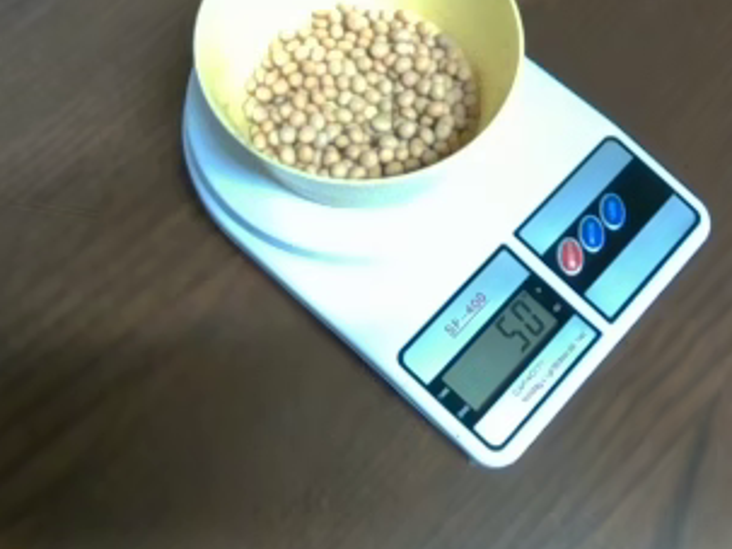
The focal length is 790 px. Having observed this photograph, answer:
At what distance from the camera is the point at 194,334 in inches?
13.13

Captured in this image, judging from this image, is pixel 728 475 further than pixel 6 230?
No

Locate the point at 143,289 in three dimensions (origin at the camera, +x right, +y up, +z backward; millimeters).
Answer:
(-94, -7, -342)

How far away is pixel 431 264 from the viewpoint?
319 millimetres

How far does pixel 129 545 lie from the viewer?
30.0cm

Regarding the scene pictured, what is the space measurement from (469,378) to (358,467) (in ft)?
0.187

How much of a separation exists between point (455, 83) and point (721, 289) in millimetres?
147

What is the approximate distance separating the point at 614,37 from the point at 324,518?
27.0 centimetres

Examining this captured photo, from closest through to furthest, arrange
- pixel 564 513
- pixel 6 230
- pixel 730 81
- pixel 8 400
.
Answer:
1. pixel 564 513
2. pixel 8 400
3. pixel 6 230
4. pixel 730 81

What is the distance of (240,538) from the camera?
300 millimetres

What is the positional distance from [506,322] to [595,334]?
38mm

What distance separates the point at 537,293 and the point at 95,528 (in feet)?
0.647

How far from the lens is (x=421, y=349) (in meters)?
0.307

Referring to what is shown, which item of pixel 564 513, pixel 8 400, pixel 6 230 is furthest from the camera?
pixel 6 230

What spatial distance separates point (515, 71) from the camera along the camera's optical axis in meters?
0.285

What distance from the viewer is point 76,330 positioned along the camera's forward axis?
1.100 feet

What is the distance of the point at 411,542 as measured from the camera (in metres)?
0.298

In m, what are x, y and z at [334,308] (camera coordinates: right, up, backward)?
(-0.012, -0.014, -0.312)

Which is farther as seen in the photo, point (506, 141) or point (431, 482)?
point (506, 141)

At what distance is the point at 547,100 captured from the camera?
349 millimetres

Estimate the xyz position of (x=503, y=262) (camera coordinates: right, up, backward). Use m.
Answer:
(0.057, 0.005, -0.321)

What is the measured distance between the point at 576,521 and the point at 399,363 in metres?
0.093

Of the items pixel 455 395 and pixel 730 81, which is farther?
pixel 730 81
